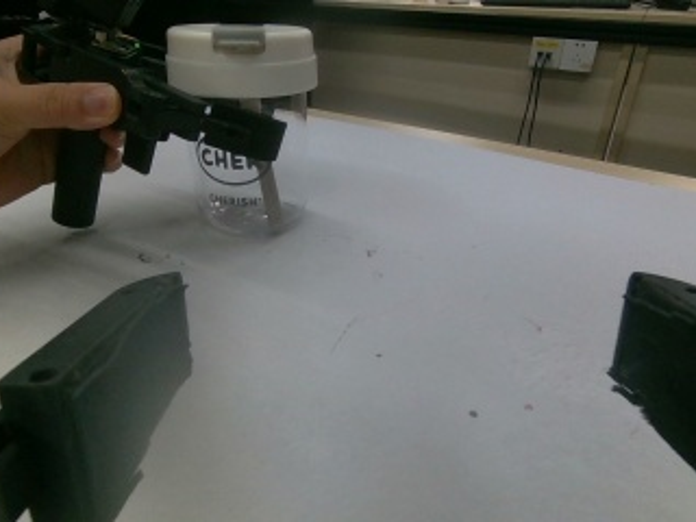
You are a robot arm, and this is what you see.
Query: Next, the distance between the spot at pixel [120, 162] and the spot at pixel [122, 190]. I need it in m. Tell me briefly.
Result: distance from the spot at pixel [120, 162] to the spot at pixel [122, 190] is roughly 0.094 m
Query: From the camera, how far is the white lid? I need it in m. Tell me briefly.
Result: The range from the camera to the white lid is 0.232 m.
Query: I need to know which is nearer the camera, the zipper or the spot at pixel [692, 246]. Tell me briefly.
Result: This photo doesn't show any zipper.
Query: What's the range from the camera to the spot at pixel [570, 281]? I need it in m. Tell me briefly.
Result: The distance from the camera to the spot at pixel [570, 281] is 0.252 m.
